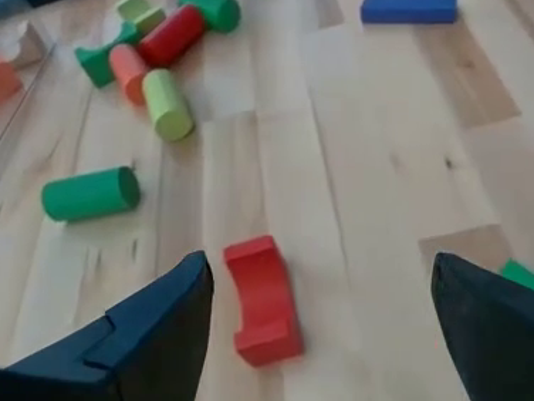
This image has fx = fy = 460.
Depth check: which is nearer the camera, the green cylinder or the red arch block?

the red arch block

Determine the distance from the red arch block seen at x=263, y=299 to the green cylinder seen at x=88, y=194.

15.1 cm

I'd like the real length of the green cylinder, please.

6.8 cm

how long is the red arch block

6.7 cm

